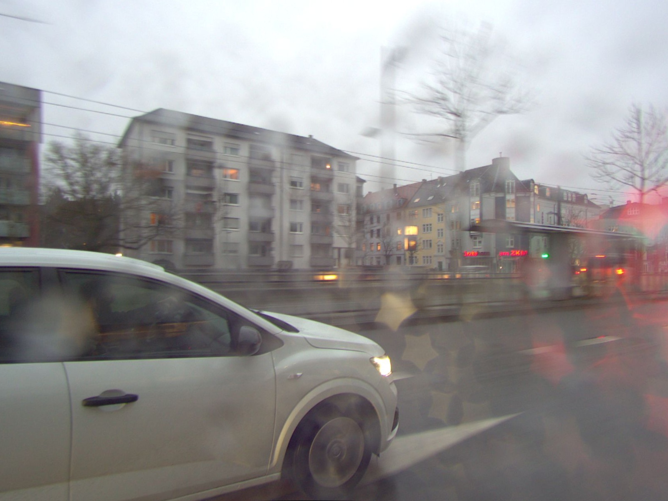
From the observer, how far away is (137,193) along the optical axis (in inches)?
1305

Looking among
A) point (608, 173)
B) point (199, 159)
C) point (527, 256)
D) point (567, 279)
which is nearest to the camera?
point (527, 256)

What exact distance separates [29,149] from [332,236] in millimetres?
32491

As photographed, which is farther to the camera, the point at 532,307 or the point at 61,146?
the point at 61,146

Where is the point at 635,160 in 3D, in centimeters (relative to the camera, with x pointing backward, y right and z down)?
(-2039, 1430, -414)

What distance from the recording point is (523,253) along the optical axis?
44.9 feet

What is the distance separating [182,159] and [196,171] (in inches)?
95.8

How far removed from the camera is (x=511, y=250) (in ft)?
46.4

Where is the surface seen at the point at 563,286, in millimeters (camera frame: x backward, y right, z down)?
(-15012, 8092, 1230)

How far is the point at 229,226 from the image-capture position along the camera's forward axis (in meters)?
44.5

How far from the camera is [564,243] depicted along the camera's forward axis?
15.2 meters

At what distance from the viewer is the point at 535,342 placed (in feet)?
24.7

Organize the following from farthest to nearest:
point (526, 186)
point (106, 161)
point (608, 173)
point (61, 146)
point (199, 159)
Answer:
point (526, 186) > point (199, 159) > point (61, 146) > point (106, 161) > point (608, 173)

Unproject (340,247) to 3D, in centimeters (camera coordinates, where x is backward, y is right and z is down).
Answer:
(-6177, 80, -43)

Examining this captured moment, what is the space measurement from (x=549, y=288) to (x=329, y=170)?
129 feet

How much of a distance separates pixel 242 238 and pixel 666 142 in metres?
36.3

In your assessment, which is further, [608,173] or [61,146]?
[61,146]

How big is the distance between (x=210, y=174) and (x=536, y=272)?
35.9 meters

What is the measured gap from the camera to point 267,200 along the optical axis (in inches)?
1910

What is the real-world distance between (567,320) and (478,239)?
6800 cm

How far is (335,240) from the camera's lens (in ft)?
173

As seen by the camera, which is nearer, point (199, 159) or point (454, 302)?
point (454, 302)

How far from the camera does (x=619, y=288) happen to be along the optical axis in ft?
58.7
